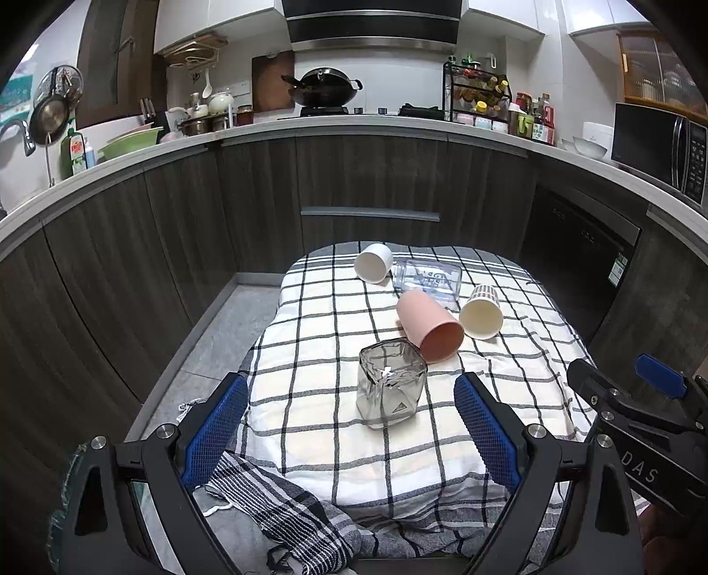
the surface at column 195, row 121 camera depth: 1157 mm
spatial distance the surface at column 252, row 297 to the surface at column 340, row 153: 816 mm
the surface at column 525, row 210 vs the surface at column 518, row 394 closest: the surface at column 518, row 394
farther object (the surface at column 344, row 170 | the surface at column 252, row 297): the surface at column 252, row 297
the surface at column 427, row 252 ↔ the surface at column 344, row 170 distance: 564 mm
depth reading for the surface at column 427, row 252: 653 mm
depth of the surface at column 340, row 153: 950 mm
